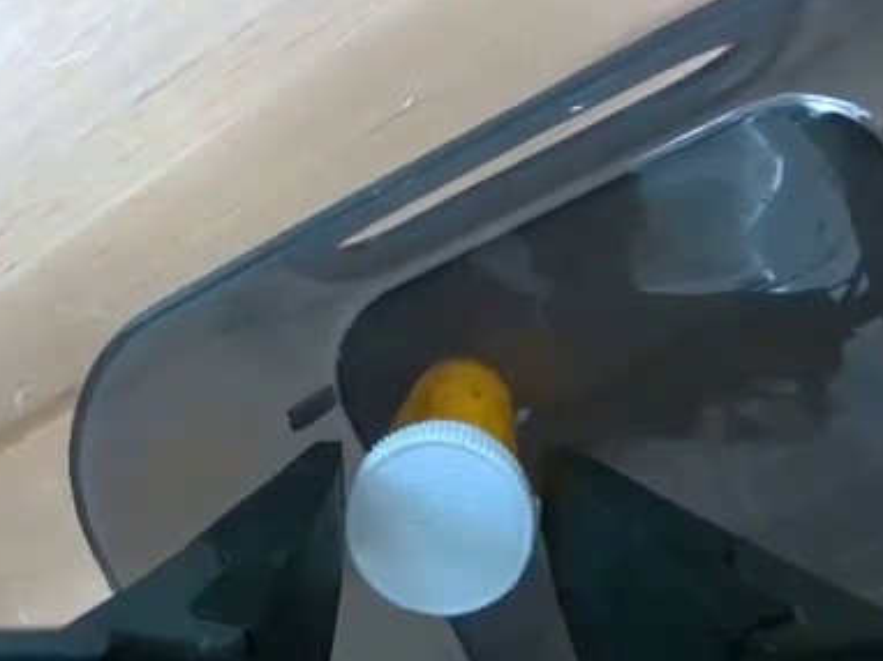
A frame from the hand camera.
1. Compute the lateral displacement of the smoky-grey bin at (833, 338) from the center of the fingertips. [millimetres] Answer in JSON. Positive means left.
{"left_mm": -80}
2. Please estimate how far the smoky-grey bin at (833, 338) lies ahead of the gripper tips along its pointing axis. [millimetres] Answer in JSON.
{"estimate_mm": 43}
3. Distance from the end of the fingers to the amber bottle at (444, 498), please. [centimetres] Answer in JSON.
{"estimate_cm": 1.0}
